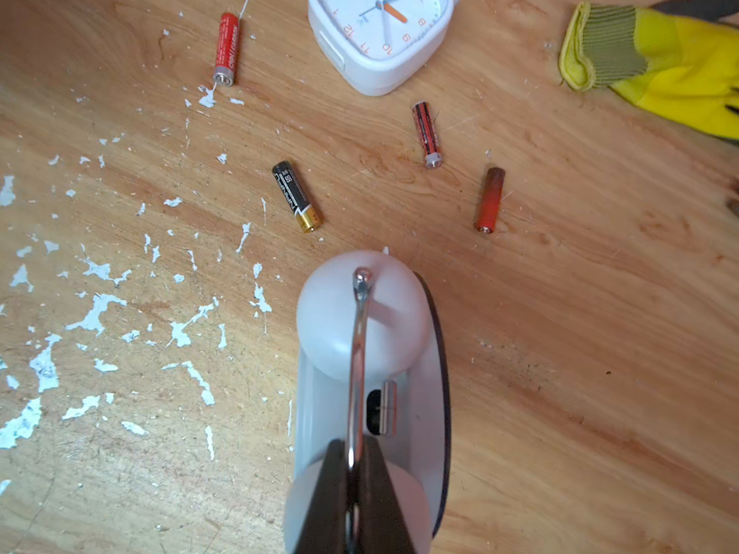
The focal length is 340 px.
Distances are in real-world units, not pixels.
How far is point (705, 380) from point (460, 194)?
0.25 m

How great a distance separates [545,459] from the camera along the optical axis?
0.27 m

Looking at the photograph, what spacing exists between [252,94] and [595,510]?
0.39 metres

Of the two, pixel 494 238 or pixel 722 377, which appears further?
pixel 722 377

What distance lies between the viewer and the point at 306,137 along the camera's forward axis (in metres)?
0.26

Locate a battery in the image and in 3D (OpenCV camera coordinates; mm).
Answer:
(297, 197), at (-51, -52, 235)

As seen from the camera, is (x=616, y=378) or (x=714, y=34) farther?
(x=714, y=34)

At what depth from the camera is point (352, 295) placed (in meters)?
0.13

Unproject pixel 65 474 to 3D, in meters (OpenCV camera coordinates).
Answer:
(-0.182, 0.110, 0.202)

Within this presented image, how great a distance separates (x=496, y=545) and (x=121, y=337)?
0.28m

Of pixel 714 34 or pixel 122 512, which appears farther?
pixel 714 34

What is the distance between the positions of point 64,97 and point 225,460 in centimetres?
25.3

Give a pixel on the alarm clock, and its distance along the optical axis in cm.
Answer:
(382,24), 24.3 cm

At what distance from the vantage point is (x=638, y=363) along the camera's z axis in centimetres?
29.1

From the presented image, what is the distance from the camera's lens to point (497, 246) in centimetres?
27.7

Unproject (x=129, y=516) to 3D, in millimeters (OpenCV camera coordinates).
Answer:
(-145, 134, 207)

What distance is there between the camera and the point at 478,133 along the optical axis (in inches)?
11.24

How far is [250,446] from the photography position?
0.23 metres

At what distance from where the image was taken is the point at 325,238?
25.0 cm
